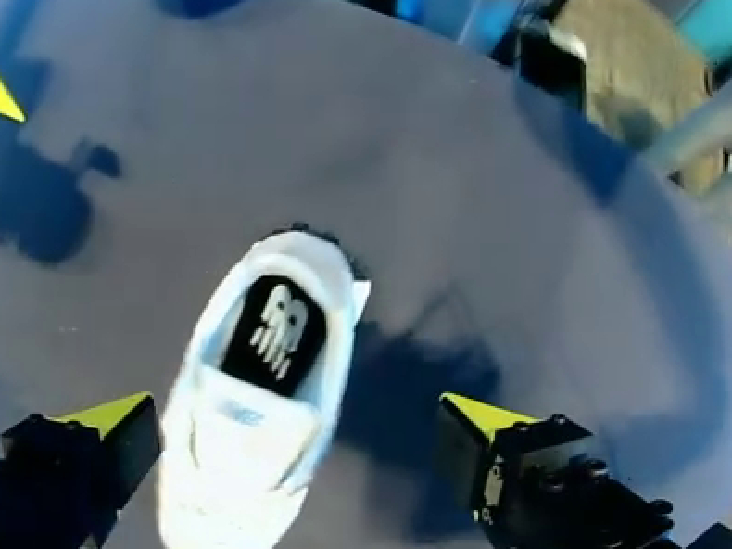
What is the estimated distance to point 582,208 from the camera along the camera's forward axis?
329mm

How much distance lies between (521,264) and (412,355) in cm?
12.1

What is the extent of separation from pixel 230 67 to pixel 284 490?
0.344 metres

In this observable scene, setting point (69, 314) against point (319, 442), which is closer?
point (319, 442)

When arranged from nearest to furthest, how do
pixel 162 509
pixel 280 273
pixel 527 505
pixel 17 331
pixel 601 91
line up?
1. pixel 527 505
2. pixel 280 273
3. pixel 162 509
4. pixel 17 331
5. pixel 601 91

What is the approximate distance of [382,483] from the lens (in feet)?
0.966

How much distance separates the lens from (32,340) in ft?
0.891

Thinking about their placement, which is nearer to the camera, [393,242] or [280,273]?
[280,273]

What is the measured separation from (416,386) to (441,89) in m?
0.256

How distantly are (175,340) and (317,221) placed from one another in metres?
0.151

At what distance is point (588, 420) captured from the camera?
0.316 meters

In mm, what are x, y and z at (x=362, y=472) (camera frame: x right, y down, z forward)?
(2, 162, 294)

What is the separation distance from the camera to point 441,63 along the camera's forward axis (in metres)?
0.326

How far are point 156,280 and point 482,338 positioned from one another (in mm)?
273

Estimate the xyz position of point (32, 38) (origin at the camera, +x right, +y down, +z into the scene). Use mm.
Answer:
(-410, -303, 291)

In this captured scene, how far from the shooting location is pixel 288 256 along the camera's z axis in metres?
0.188

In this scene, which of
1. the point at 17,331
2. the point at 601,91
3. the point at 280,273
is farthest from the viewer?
the point at 601,91

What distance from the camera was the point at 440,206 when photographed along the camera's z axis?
316 millimetres

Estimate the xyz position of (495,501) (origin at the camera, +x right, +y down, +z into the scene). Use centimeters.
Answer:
(3.0, 4.9, 7.3)

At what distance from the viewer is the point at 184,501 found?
203mm

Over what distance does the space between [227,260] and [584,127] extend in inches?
14.44

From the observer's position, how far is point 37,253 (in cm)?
27.9

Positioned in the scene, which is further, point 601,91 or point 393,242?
point 601,91
